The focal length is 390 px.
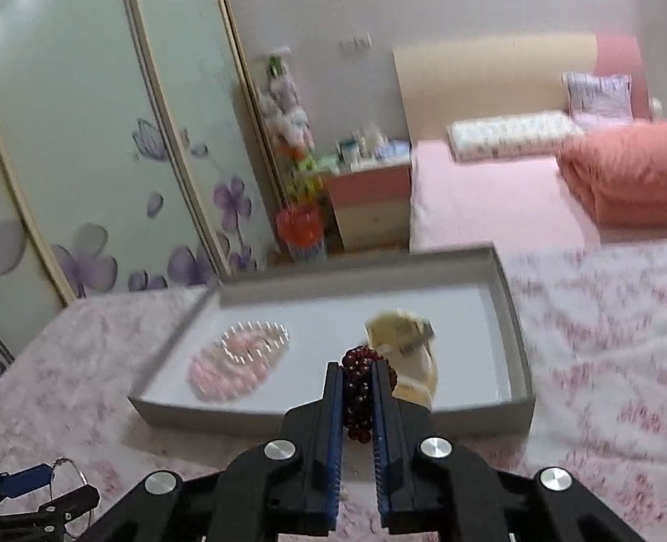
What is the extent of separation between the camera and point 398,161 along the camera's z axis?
188.6cm

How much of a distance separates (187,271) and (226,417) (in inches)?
56.10

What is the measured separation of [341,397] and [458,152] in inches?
69.34

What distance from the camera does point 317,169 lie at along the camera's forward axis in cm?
210.1

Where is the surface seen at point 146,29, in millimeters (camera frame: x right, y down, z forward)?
(-804, -1014, 1265)

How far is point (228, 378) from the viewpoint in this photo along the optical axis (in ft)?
1.09

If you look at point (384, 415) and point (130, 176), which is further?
point (130, 176)

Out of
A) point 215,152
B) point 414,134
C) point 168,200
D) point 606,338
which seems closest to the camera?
point 606,338

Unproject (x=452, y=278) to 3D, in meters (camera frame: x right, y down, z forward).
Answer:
(0.122, 0.007, 0.387)

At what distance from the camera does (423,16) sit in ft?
5.77

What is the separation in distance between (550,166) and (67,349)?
5.570 ft

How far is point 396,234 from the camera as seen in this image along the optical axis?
2.07 metres

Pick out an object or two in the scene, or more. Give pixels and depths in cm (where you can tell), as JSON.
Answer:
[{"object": "grey tray", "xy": [515, 308]}, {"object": "dark red bead bracelet", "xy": [358, 402]}, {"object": "nightstand", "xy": [366, 201], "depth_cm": 202.0}, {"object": "coral pillow", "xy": [666, 175], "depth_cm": 77.1}]

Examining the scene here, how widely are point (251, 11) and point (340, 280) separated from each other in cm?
223.3

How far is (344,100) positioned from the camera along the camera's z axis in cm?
210.7

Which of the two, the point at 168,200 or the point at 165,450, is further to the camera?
the point at 168,200

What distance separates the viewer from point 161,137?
1.47 meters

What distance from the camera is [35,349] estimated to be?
1.681 ft
